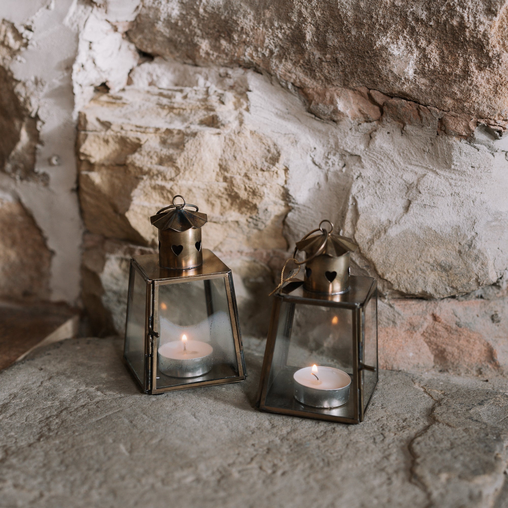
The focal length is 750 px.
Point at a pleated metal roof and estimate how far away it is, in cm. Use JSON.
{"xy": [330, 245], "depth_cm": 49.3}
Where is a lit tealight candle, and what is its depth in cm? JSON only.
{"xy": [321, 386], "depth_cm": 51.0}
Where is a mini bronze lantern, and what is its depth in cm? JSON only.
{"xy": [321, 336], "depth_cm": 53.8}
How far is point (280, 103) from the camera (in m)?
0.580
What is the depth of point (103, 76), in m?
0.600
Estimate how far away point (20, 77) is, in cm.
60.0
